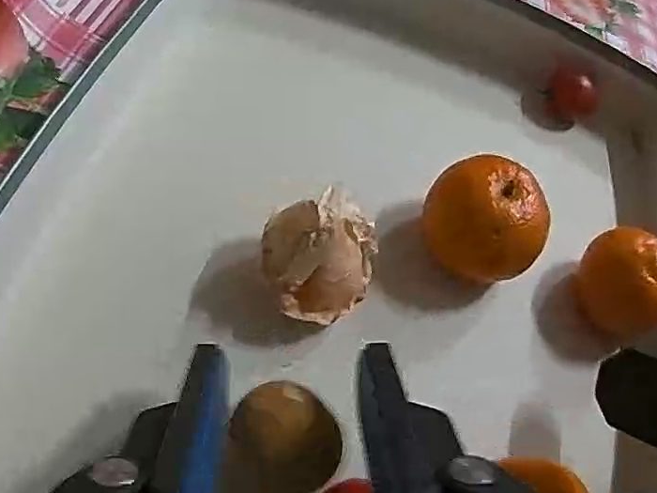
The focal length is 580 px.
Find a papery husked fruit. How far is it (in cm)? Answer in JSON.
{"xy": [318, 258], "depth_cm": 13.8}
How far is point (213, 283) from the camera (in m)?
0.157
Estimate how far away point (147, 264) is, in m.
0.156
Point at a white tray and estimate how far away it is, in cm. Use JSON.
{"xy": [116, 160], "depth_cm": 17.3}
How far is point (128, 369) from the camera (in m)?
0.139
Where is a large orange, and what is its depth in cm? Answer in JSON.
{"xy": [483, 217], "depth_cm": 15.0}
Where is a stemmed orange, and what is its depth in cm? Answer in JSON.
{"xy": [626, 281], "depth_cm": 15.3}
